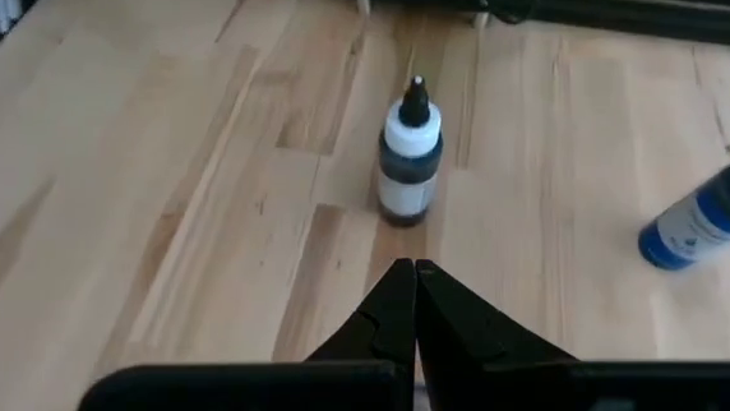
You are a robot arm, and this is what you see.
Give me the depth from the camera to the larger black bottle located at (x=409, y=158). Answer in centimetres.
~21.0 cm

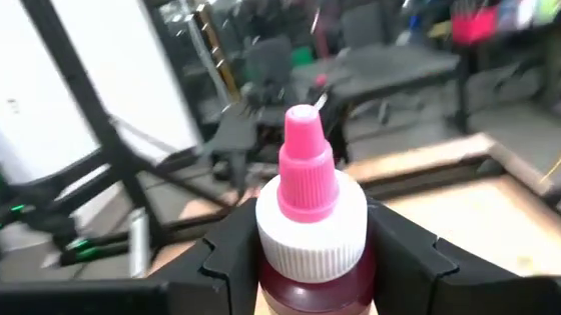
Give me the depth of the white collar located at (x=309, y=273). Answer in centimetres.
~7.5 cm

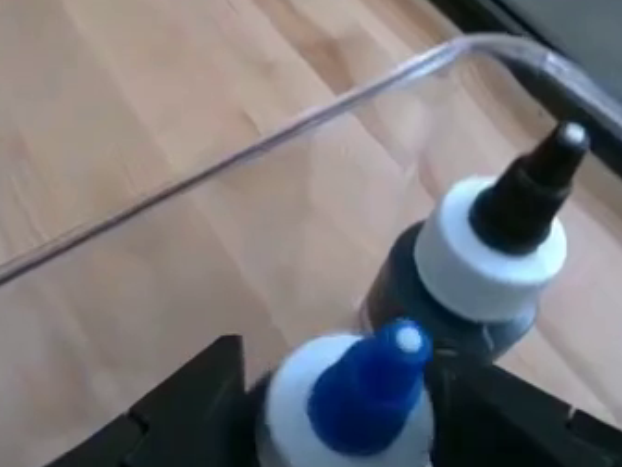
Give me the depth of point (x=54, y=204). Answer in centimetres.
~21.7 cm

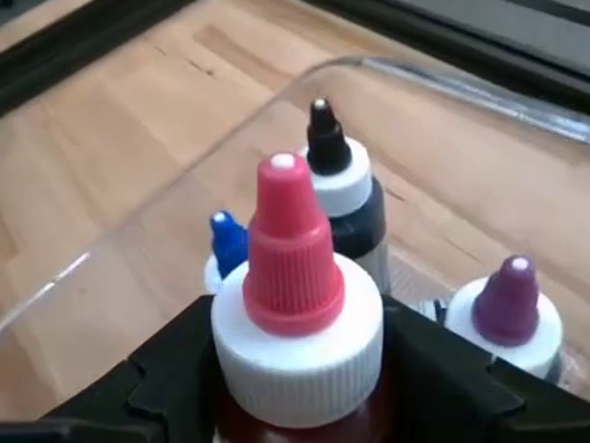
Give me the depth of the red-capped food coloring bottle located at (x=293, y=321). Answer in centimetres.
~7.1 cm

